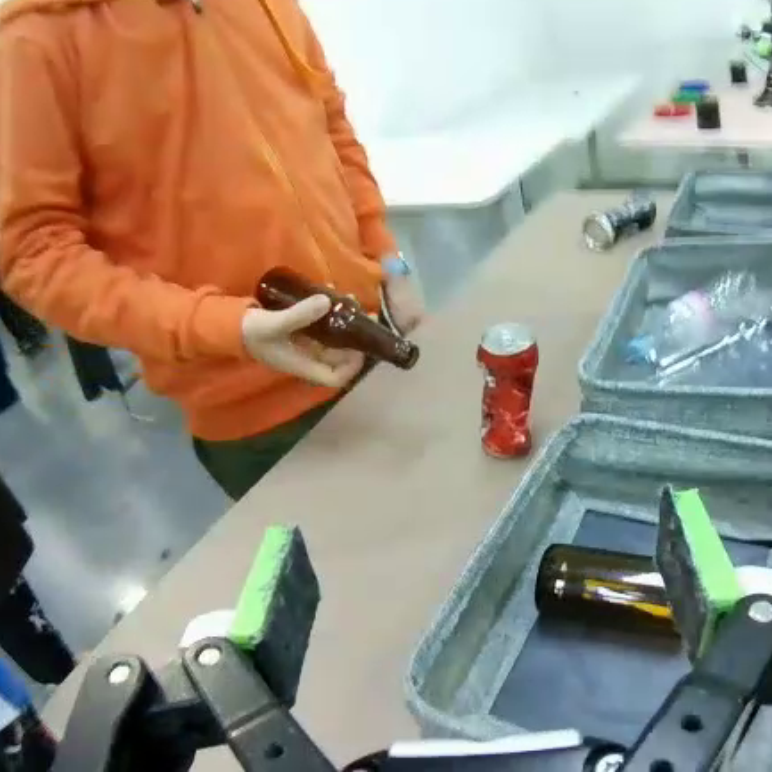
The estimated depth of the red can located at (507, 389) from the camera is 58 centimetres.
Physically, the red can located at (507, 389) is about 13 centimetres in length.
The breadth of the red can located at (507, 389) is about 5 centimetres.
